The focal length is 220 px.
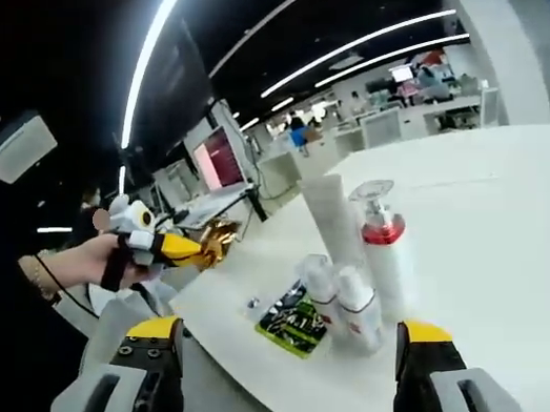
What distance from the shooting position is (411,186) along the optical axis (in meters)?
0.50

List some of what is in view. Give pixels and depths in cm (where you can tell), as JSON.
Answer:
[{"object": "small clear packet", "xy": [252, 306]}, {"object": "white table", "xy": [520, 210]}, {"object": "tall white tube", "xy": [327, 221], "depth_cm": 22.3}, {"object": "red-collared pump bottle", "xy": [382, 256], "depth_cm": 18.4}, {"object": "dark green sachet", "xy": [294, 322], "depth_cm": 28.6}]

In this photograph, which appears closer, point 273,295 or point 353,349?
point 353,349

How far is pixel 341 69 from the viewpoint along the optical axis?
4420 millimetres

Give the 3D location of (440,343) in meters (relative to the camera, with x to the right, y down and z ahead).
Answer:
(0.071, 0.058, 0.062)

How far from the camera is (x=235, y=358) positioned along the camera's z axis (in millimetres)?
264

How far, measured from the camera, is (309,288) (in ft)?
0.67

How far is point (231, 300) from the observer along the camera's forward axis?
42.1 centimetres

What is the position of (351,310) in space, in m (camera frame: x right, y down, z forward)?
(0.068, 0.091, 0.172)

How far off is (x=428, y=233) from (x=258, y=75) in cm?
488.9

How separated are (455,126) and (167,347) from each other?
386.7 centimetres

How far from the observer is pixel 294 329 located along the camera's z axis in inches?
10.78

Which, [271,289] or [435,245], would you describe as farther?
[271,289]

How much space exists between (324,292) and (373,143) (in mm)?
1854

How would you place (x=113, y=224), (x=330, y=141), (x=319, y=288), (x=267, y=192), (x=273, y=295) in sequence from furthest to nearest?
1. (x=267, y=192)
2. (x=330, y=141)
3. (x=273, y=295)
4. (x=113, y=224)
5. (x=319, y=288)

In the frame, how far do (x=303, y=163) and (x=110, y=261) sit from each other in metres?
3.05

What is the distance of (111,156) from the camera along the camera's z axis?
3623 mm

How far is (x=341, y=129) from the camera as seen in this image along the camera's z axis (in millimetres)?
2786
